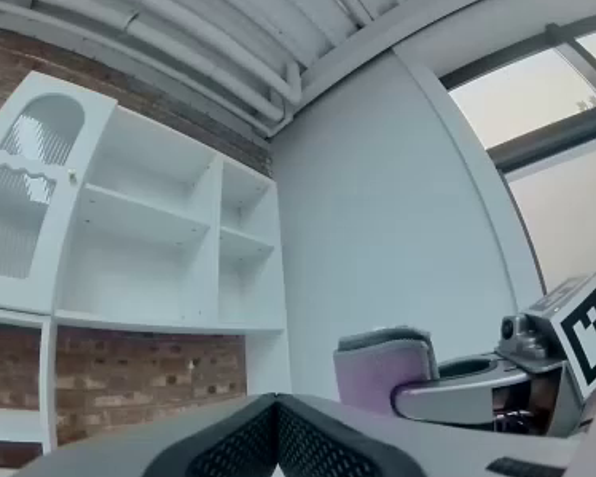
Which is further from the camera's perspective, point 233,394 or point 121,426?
point 233,394

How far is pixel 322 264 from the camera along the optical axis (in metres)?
1.218

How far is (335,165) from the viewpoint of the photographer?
1352 mm

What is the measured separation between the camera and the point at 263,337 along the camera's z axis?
0.903 metres

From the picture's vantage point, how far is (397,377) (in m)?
0.166

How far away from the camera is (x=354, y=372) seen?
0.585 feet

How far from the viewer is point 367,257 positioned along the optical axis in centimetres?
107.3

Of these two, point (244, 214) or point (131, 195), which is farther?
point (244, 214)

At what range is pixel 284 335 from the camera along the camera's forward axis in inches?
33.33

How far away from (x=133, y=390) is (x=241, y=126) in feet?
5.542

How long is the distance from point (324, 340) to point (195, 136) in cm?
133.1

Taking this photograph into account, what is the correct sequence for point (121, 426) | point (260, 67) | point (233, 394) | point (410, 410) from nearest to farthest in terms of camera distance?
point (410, 410)
point (121, 426)
point (233, 394)
point (260, 67)

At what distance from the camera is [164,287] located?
0.796m

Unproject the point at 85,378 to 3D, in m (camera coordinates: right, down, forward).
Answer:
(-0.680, 0.430, 0.523)

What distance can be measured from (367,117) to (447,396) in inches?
56.64

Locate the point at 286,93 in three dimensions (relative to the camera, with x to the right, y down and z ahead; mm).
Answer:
(-60, -849, 1322)

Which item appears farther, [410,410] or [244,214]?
[244,214]

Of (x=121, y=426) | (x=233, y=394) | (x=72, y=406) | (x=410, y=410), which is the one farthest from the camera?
(x=233, y=394)

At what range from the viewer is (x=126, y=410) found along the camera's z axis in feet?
1.886

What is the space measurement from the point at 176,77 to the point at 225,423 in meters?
1.617

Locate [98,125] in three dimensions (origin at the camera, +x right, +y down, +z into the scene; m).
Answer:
(-0.563, -0.346, 0.544)

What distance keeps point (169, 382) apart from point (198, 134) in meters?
1.317

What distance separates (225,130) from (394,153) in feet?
3.566
